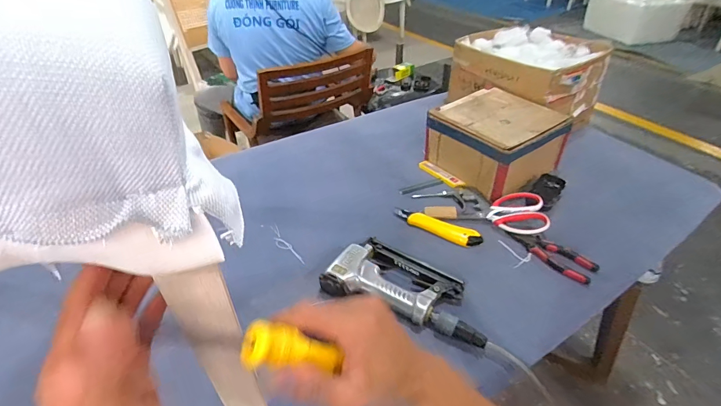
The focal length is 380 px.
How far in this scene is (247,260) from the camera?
0.669 metres

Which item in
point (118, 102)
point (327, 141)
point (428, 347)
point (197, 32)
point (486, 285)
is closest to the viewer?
point (118, 102)

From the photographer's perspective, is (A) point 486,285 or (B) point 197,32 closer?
(A) point 486,285

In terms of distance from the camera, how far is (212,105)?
1.954 m

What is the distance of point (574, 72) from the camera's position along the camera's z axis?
85.0 centimetres

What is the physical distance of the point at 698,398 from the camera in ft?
3.972

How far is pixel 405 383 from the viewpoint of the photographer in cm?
27.2

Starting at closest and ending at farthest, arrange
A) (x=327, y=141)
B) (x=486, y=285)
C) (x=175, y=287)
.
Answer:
(x=175, y=287) < (x=486, y=285) < (x=327, y=141)

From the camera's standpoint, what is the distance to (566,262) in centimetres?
65.3

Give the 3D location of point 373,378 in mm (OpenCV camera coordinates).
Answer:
(9, 118, 258)

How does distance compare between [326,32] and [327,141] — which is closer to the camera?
[327,141]

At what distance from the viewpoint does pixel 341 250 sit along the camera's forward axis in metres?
0.682

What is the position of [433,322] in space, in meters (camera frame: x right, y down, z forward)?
(0.108, 0.176, 0.567)

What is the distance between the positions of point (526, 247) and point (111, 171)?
65.9 cm

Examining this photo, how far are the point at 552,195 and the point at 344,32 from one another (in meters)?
1.184

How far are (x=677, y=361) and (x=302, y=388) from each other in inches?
59.97

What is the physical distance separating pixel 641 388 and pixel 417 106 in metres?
1.156

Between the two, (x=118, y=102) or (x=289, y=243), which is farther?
(x=289, y=243)

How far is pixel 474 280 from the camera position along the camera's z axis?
70.7 centimetres

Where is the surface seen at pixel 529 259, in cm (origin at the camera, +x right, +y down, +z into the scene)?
(29.4, 9.8, 66.8)

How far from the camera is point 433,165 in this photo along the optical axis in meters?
0.889

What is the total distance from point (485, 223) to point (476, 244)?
5.9 cm

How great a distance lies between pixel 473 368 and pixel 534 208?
0.349 meters
